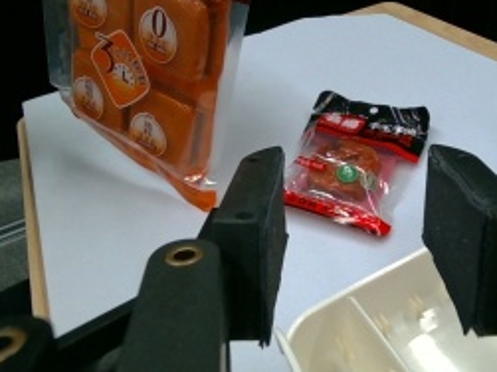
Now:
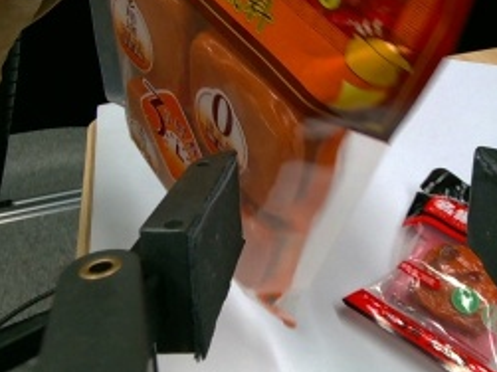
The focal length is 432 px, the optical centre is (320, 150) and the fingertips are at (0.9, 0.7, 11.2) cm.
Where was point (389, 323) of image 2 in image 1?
[292, 202]
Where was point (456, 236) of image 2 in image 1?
[341, 135]
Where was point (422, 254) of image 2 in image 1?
[315, 151]
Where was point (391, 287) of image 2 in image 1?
[292, 179]
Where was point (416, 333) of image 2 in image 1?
[313, 204]
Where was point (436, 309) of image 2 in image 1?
[327, 185]
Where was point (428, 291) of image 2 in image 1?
[320, 174]
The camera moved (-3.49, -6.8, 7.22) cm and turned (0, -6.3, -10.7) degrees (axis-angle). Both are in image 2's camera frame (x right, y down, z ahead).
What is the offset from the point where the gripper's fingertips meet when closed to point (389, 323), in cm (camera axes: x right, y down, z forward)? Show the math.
Match in image 1: (292, 202)
Lens distortion: small
Corrected for the turn = (292, 202) rotated by (0, 6.3, 10.7) degrees = (330, 200)
Disparity in y = 200 - 323 = -123 px
Pixels from centre = 200 - 150 = 50 px
Depth = (focal length × move down - pixels from centre × move ahead) / disparity = (432 × (-6.8) - 50 × 7.22) / (-123) = (-2937.6 - 361) / (-123) = -3298.6 / (-123) = 26.8 cm
Right of the camera = (x - centre x) × depth / focal length = (389 - 320) × 26.8 / 432 = 4.3 cm
Down from the camera = (y - centre y) × depth / focal length = (323 - 150) × 26.8 / 432 = 10.7 cm
Offset = (right, down, depth) - fingertips = (4.3, 10.7, 26.8) - (0.9, 0.7, 11.2) = (3.4, 10.0, 15.6) cm
Would closing now pinch that exact spot? no
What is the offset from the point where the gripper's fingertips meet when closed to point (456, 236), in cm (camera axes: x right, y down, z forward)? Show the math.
Match in image 1: (341, 135)
Lens distortion: small
Corrected for the turn = (341, 135) rotated by (0, 6.3, 10.7) degrees = (391, 143)
Disparity in y = 143 - 236 = -93 px
Pixels from centre = 143 - 150 = -7 px
Depth = (focal length × move down - pixels from centre × move ahead) / disparity = (432 × (-6.8) - (-7) × 7.22) / (-93) = (-2937.6 - (-50.54)) / (-93) = -2887.06 / (-93) = 31.0 cm
Right of the camera = (x - centre x) × depth / focal length = (456 - 320) × 31.0 / 432 = 9.8 cm
Down from the camera = (y - centre y) × depth / focal length = (236 - 150) × 31.0 / 432 = 6.2 cm
Offset = (right, down, depth) - fingertips = (9.8, 6.2, 31.0) - (0.9, 0.7, 11.2) = (8.9, 5.5, 19.8) cm
Would closing now pinch that exact spot? no
